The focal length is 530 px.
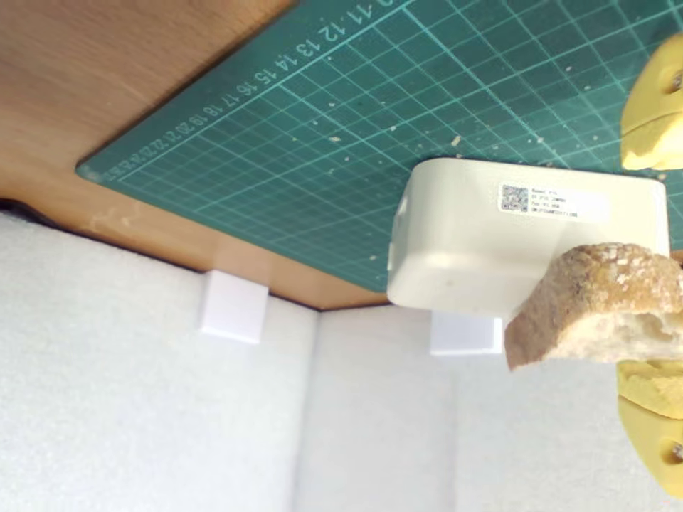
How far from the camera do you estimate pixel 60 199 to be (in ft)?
1.413

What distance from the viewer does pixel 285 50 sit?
231 millimetres

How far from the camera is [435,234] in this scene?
0.284m

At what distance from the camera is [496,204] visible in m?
0.287

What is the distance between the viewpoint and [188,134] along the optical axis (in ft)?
0.998

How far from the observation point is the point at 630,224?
0.290 meters

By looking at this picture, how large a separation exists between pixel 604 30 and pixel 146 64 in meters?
0.201

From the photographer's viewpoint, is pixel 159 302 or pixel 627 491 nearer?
pixel 627 491

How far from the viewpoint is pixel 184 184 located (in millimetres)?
368

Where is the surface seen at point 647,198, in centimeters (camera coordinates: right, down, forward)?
(16.8, -3.1, 29.4)

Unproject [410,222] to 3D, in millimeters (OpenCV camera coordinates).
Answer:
(40, -19, 302)

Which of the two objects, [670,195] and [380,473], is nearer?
[670,195]

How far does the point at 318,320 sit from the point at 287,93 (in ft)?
1.498

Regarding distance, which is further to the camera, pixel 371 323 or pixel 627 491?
pixel 371 323

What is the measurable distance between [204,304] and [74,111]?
0.957 feet

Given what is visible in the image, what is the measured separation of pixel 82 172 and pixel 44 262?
140 millimetres

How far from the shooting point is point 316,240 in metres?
0.445

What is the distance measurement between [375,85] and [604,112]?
105mm

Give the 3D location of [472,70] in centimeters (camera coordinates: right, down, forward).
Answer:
(5.6, -7.9, 22.9)

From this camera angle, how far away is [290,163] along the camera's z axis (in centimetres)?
32.4

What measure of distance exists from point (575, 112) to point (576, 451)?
0.294m

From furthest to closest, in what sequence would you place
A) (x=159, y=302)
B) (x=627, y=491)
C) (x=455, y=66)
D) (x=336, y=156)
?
(x=159, y=302)
(x=627, y=491)
(x=336, y=156)
(x=455, y=66)

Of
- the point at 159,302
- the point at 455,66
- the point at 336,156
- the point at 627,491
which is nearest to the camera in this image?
the point at 455,66
